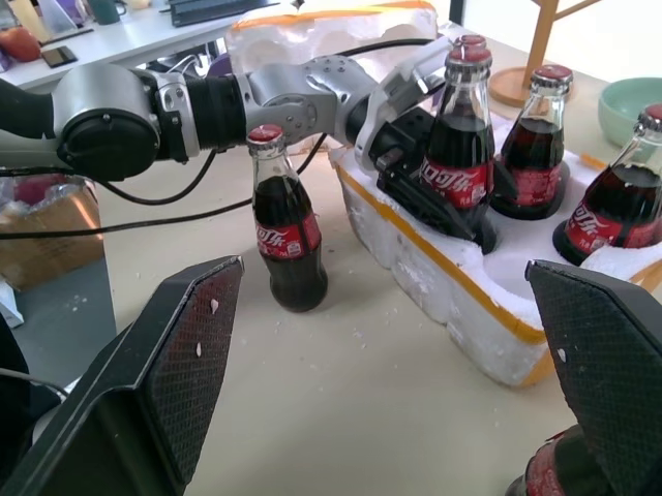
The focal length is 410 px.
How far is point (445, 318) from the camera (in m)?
0.342
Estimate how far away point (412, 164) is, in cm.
30.3
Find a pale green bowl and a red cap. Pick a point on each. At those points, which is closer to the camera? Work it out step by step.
Pale green bowl: pixel (624, 98), depth ~ 54.0 cm
Red cap: pixel (265, 133), depth ~ 28.2 cm
Compare the depths: 28.2 < 54.0
Closer: red cap
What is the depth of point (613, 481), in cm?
6.8
